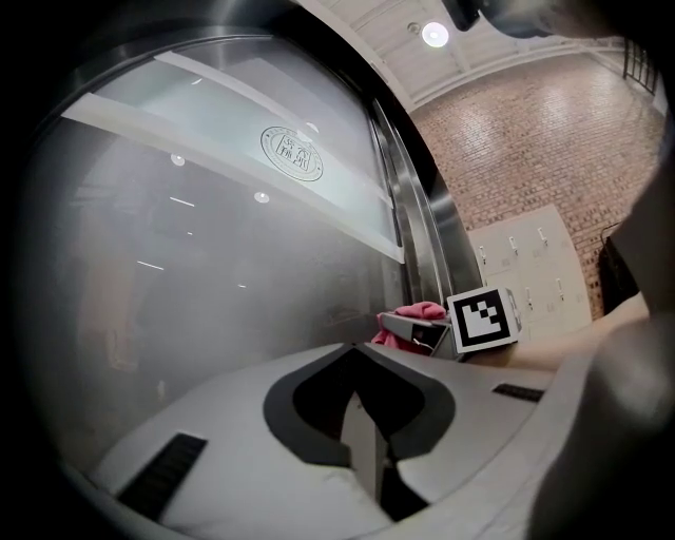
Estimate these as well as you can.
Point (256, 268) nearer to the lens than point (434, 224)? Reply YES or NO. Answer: YES
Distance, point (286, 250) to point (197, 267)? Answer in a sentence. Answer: I get 10.0 centimeters.
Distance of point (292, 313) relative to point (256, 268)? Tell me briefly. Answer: Somewhere around 6.6 centimeters.
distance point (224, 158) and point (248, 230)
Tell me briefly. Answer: Best guess: 10.4 centimeters.
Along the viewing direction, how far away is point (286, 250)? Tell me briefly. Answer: Somewhere near 19.1 centimeters.
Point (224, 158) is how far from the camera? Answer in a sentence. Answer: I'd say 14.8 centimeters.
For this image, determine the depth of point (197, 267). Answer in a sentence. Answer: It's 11.6 centimeters away.
